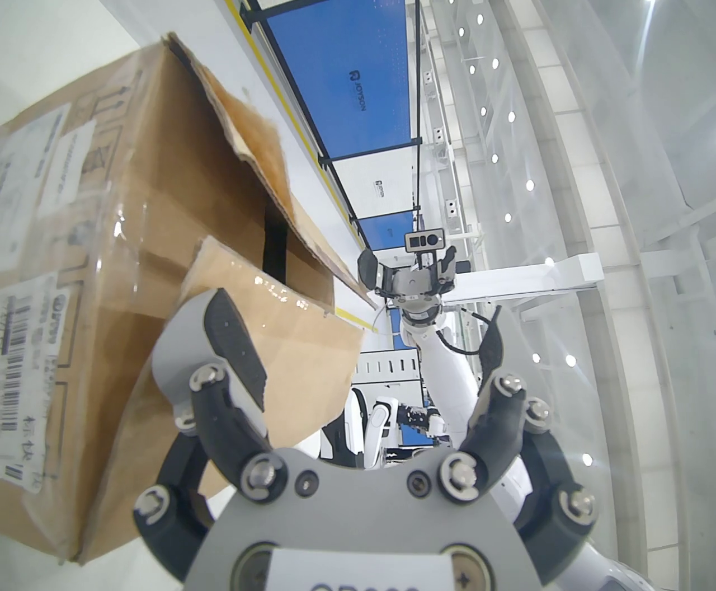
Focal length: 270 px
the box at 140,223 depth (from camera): 11.3cm
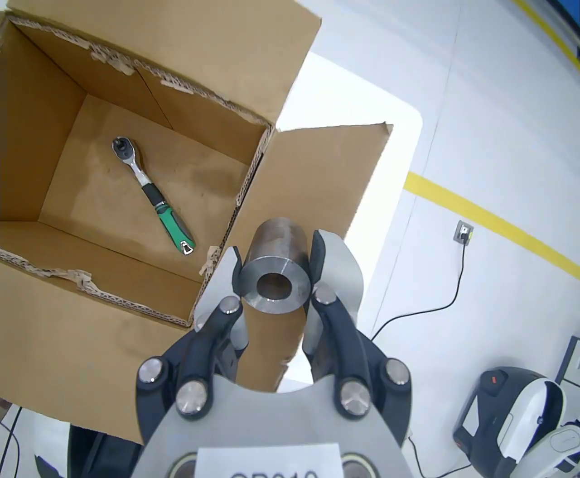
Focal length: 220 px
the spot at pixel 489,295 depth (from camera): 130.7cm
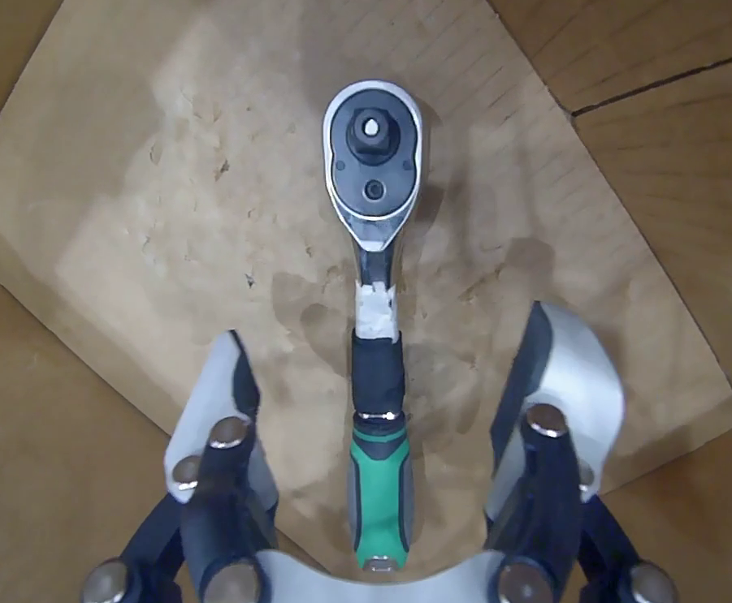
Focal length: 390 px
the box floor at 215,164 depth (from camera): 15.7cm
